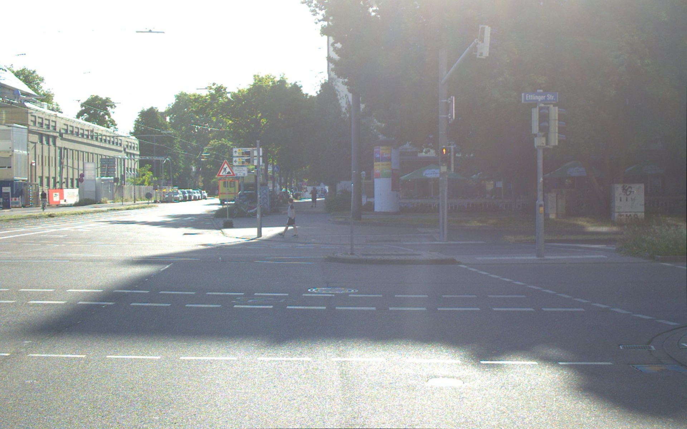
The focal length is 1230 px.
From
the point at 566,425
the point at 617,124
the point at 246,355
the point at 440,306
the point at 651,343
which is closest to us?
the point at 566,425

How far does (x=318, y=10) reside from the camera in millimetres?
52913

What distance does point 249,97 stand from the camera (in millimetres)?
75874

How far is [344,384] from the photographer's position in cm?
1018

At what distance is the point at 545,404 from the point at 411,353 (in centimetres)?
284

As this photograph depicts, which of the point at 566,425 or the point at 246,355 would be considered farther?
the point at 246,355

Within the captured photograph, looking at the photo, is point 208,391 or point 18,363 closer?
point 208,391

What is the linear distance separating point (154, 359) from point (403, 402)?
3116mm

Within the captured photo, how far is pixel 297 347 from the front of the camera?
12350 mm

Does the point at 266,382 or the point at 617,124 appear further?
the point at 617,124

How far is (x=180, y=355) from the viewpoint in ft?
38.8

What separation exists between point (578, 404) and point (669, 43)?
112 ft

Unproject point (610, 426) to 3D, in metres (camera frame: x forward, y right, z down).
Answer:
(8.47, 1.86, 1.49)

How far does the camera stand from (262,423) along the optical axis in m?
8.30

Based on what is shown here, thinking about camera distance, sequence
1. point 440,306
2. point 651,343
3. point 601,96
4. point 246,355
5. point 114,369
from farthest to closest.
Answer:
point 601,96 > point 440,306 > point 651,343 > point 246,355 > point 114,369

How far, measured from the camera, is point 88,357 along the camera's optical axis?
447 inches

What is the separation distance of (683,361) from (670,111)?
3324 cm

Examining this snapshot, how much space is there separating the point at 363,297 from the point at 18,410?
9.69 meters

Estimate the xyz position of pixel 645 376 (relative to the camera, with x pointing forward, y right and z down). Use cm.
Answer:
(1076, 267, 146)

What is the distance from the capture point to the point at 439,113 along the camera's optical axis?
45.4m

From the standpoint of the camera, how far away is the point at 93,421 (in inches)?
331

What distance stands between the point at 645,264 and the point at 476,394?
15033mm

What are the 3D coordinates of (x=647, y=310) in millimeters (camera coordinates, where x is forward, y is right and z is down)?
(16488, 4123, 1337)
